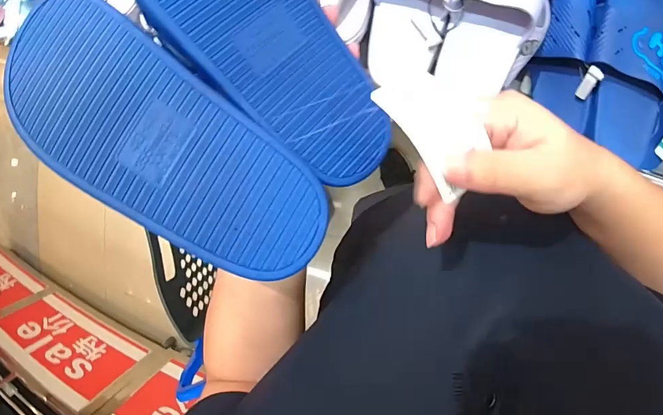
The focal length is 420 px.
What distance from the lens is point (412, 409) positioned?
0.202 metres

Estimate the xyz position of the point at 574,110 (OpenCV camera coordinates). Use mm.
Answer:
(313, -126, 464)

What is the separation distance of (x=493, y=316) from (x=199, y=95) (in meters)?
0.227

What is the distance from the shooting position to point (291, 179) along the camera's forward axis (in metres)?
0.249

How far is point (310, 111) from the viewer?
0.267 m

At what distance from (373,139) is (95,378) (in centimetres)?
160.2

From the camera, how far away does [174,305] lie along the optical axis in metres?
0.976

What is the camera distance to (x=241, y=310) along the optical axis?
0.352 metres

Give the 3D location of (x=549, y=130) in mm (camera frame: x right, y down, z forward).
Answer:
(120, -42, 205)

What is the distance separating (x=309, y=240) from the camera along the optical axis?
251mm

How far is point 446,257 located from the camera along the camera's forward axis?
0.300 meters

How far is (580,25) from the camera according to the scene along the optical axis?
41.3cm

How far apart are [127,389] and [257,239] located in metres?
1.509

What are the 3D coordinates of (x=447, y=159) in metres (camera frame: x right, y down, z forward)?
(0.059, -0.024, 0.206)

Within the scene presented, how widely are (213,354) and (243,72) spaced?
0.865ft

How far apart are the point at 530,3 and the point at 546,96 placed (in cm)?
17.8

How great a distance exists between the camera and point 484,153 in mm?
208
